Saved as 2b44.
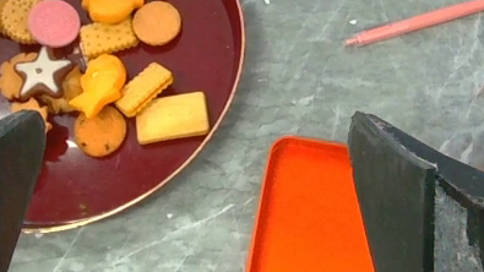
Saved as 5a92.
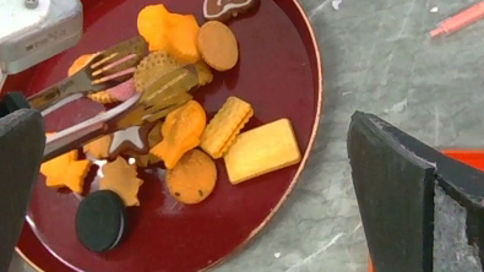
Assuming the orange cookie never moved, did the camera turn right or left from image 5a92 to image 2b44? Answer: right
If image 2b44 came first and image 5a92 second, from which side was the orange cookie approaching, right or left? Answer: left
